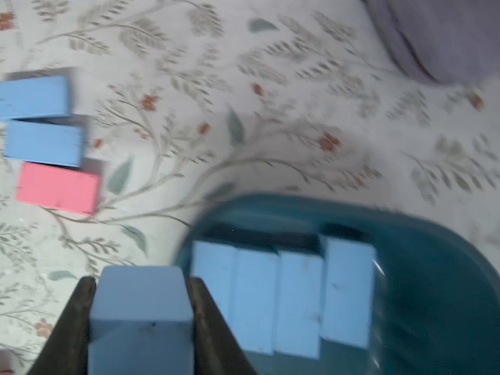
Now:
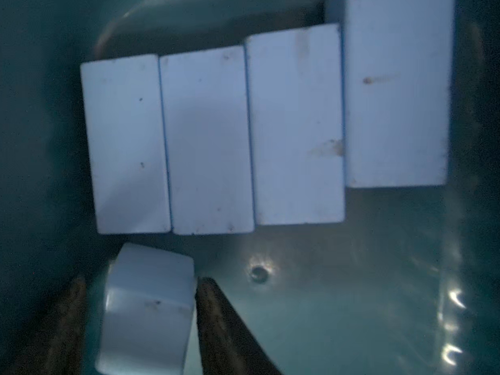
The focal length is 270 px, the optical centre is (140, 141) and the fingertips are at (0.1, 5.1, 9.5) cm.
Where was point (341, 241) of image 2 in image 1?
[317, 368]
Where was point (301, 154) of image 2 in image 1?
[300, 317]
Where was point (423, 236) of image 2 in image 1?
[358, 374]
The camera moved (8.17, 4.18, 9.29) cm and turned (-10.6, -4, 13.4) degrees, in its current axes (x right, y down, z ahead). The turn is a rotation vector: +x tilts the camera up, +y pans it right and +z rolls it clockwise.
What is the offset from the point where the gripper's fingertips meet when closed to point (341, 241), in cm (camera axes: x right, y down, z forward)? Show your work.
Match in image 1: (317, 368)
Lens distortion: small, but non-square pixels can throw off triangulation
Depth ≈ 10.4 cm
Right of the camera ≈ 7.8 cm
Down from the camera ≈ 3.6 cm
Offset = (right, down, depth) − fingertips = (7.8, 3.6, 10.4) − (0.1, 5.1, 9.5) = (7.7, -1.5, 0.9) cm
Is that point where the fingertips would close? no
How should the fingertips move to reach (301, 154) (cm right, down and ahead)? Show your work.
Match in image 1: (300, 317)
Lens distortion: small, but non-square pixels can throw off triangulation
Depth ≈ 8.9 cm
Right of the camera = (x − centre x) × depth ÷ focal length = (301 − 140) × 8.9 ÷ 270 = 5.3 cm
Down from the camera = (y − centre y) × depth ÷ focal length = (154 − 141) × 8.9 ÷ 270 = 0.4 cm
Offset = (right, down, depth) − fingertips = (5.3, 0.4, 8.9) − (0.1, 5.1, 9.5) = (5.2, -4.7, -0.6) cm
Is that point where the fingertips would close? no
